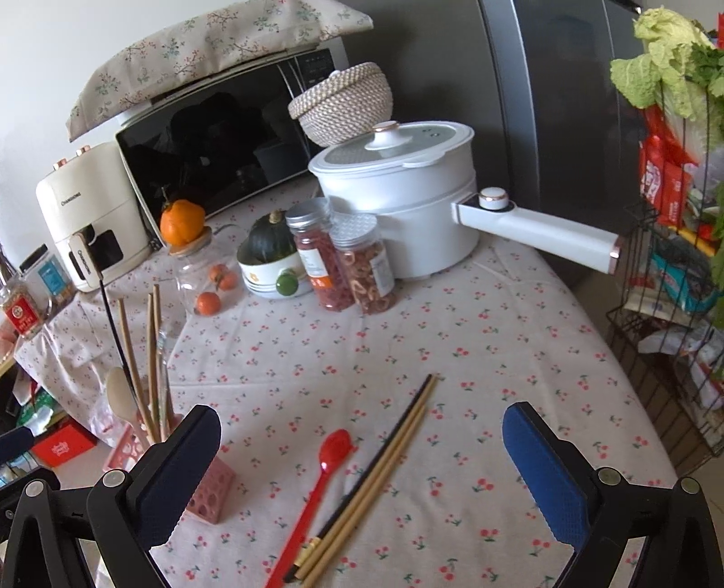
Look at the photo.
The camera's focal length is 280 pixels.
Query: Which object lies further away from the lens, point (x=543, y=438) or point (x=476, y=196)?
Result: point (x=476, y=196)
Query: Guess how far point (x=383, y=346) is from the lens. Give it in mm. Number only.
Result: 394
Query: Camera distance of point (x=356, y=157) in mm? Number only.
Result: 415
